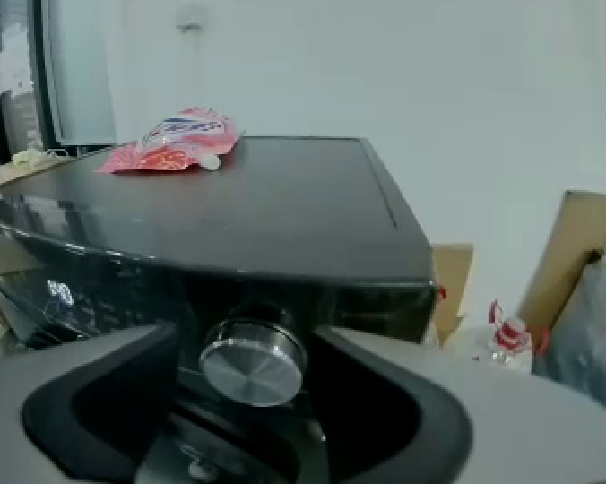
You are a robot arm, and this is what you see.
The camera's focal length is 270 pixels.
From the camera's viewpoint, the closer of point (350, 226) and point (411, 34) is point (350, 226).
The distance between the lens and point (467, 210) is 87 centimetres.
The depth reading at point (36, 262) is 17 centimetres.
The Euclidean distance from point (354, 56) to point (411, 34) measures 18 centimetres.
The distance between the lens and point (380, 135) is 79 centimetres.
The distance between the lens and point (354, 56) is 68 centimetres.
